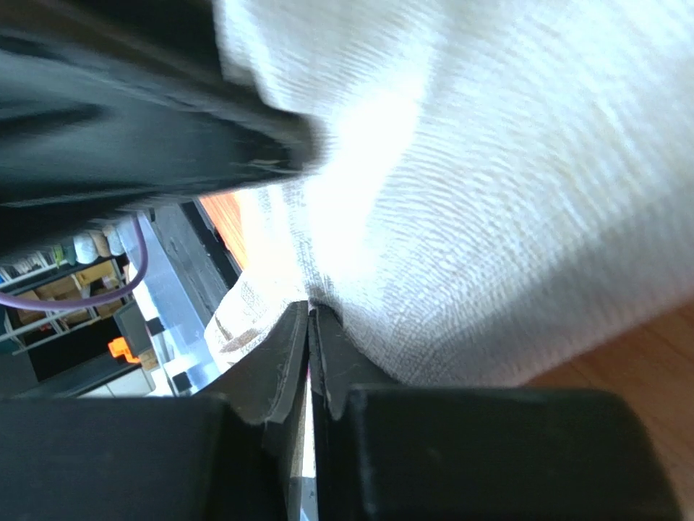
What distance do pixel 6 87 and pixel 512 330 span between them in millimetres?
95

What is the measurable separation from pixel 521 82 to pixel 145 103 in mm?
57

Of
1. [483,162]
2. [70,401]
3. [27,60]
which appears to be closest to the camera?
[70,401]

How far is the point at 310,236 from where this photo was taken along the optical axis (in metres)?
0.129

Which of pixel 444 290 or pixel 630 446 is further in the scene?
pixel 444 290

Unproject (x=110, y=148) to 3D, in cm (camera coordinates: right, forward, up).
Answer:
(-4.1, 7.8, 2.0)

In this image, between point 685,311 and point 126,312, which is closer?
point 685,311

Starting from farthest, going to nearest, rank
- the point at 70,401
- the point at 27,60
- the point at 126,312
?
the point at 126,312
the point at 27,60
the point at 70,401

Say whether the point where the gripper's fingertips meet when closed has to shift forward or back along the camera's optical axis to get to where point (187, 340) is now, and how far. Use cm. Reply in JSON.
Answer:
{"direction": "forward", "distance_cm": 40.3}

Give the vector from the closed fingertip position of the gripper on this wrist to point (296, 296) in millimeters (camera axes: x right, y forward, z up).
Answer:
(-4, 1, 5)

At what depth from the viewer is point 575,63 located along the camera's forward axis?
0.209ft

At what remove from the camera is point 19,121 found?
7.0cm

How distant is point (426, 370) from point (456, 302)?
22 millimetres

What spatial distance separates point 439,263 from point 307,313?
49 millimetres

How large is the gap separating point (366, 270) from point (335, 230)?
0.013 metres

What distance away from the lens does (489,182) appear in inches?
3.25

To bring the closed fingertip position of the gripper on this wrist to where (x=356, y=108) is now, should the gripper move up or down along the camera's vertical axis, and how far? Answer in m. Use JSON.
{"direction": "up", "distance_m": 0.049}

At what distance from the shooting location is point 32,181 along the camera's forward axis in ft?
0.271

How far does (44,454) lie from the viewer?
3.0 centimetres

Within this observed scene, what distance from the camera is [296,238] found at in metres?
0.136

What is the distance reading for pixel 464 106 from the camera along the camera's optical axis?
0.261 ft

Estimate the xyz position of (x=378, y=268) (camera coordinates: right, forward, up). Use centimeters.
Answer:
(0.7, 11.1, -0.2)

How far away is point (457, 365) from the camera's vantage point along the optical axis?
0.340 feet

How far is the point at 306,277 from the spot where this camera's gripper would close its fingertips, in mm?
15

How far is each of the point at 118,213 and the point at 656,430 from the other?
0.330 feet

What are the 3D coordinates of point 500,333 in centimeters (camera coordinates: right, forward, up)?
(3.0, 9.4, -1.4)

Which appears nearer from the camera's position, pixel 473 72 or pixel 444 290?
pixel 473 72
